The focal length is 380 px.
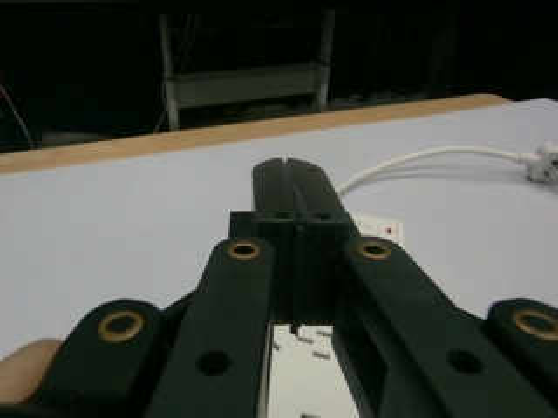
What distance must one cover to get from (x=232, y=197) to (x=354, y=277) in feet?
0.91

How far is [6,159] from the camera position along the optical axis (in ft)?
1.42

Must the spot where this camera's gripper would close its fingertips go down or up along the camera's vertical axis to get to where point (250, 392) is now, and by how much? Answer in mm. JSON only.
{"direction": "down", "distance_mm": 21}

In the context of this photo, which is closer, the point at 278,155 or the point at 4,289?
the point at 4,289

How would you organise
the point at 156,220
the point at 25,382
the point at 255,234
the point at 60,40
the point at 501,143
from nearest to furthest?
1. the point at 25,382
2. the point at 255,234
3. the point at 156,220
4. the point at 501,143
5. the point at 60,40

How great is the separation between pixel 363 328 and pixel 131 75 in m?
2.00

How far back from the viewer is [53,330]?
0.710 ft

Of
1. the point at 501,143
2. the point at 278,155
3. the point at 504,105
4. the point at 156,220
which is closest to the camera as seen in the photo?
the point at 156,220

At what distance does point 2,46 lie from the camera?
5.304ft

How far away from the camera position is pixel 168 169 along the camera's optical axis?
384 mm

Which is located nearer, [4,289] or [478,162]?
[4,289]

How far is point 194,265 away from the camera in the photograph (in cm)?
26.8

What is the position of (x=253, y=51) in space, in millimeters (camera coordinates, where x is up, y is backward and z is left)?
(876, -2094, 143)

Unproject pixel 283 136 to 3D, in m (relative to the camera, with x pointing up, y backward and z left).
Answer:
(0.088, -0.464, -0.005)

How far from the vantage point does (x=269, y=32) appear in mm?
2059

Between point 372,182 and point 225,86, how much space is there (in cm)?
150.6

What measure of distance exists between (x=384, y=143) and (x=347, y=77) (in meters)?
2.15

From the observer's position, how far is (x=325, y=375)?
179 millimetres

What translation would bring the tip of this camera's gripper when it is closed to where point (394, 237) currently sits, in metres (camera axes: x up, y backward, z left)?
(-0.018, -0.155, -0.076)

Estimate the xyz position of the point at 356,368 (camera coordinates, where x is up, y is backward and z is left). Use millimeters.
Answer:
(-32, -77, -16)

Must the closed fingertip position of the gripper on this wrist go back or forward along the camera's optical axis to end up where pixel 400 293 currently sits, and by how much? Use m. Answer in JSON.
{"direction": "back", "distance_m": 0.045}

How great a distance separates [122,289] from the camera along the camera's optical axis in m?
0.25

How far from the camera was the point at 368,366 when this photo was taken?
0.07 meters

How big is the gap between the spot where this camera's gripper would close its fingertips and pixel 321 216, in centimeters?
2.3

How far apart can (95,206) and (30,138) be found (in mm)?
1814

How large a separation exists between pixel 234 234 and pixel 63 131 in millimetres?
2114

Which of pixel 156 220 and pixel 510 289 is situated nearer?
pixel 510 289
